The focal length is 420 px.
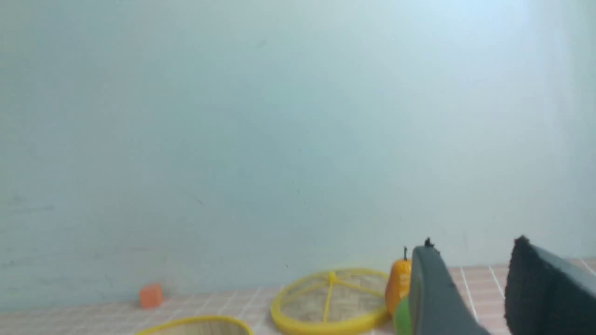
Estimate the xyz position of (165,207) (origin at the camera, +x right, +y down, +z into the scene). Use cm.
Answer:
(-22.4, 5.9, 72.6)

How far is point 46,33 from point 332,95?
1.611 ft

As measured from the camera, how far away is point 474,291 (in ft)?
1.885

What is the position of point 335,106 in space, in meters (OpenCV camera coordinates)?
(0.061, -0.104, 0.659)

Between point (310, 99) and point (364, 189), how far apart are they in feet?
0.545

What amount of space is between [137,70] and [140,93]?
3.6 cm

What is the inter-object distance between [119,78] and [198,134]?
162mm

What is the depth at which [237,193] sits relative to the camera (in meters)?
0.704

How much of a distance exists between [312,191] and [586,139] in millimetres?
409

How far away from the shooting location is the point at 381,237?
679 mm

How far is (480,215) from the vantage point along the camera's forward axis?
2.138 ft

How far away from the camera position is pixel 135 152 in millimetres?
719

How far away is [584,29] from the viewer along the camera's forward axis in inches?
23.34

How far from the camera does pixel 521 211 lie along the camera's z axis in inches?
25.28

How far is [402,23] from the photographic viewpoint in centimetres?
62.6

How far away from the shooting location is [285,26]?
0.653 meters

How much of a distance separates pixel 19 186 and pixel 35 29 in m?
0.277

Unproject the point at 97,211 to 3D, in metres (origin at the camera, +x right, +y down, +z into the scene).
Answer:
(-0.350, 0.068, 0.745)
